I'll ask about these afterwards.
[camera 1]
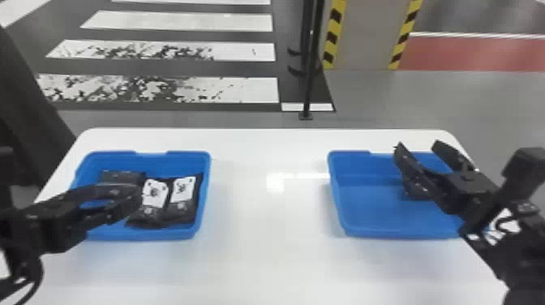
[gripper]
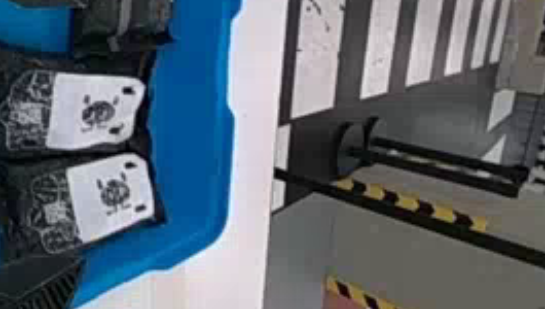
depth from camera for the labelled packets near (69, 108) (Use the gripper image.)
Approx. 0.29 meters.
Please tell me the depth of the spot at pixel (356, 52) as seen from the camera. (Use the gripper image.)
Approx. 2.44 meters.
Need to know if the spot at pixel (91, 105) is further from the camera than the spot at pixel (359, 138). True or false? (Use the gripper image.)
False.
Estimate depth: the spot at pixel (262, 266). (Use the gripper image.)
Approx. 0.64 meters.
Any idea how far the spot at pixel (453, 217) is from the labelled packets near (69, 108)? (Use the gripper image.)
Approx. 2.35 meters.
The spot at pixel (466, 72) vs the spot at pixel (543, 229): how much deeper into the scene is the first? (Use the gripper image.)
Approx. 2.27 meters.
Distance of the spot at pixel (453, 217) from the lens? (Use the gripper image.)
Approx. 2.35 meters.
